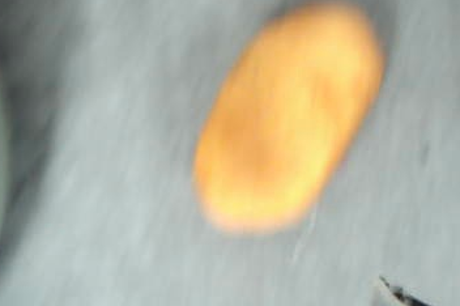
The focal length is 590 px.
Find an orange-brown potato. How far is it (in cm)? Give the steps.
Pixel: (295, 97)
Opposite edges: (225, 83), (345, 149)
Size in the image = √((345 − 225)² + (149 − 83)²) = 137 px
Real size ≈ 5.2 cm
Distance from the camera = focal length × real size ÷ size in the image = 590 × 5.2 ÷ 137 = 22.4 cm
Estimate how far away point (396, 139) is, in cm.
25.4
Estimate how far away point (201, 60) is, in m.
0.279
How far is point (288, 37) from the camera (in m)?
0.219
